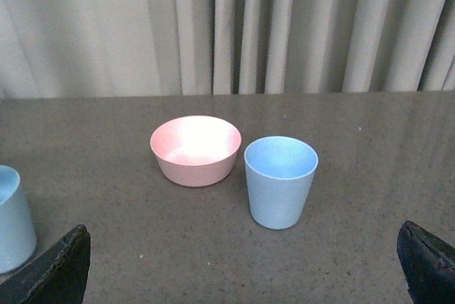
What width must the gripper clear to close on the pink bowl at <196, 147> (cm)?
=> 11.3
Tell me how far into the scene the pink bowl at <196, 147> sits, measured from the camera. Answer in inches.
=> 21.8
